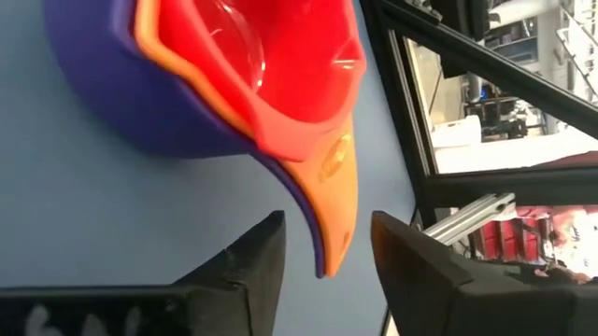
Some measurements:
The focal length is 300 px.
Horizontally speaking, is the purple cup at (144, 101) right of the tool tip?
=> no
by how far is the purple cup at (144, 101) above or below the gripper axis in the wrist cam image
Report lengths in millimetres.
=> 46 mm up
